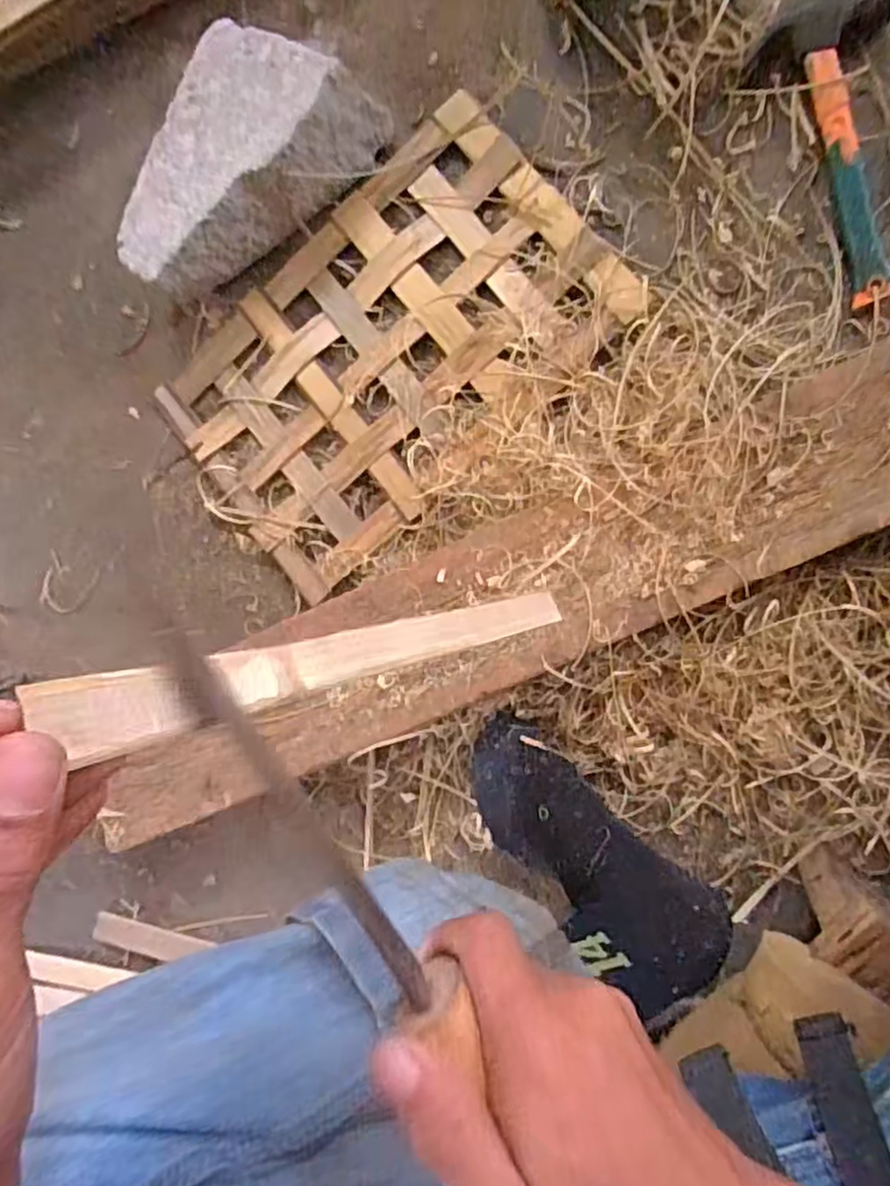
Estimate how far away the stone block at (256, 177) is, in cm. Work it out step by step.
Edges: (312, 47), (184, 303)
Physical size: about 22.1 cm
Size in the image = sqrt((312 - 184)^2 + (303 - 47)^2) = 286 px
Focal length: about 700 px
Distance from the camera = focal length * physical size / size in the image = 700 * 22.1 / 286 = 54.1 cm
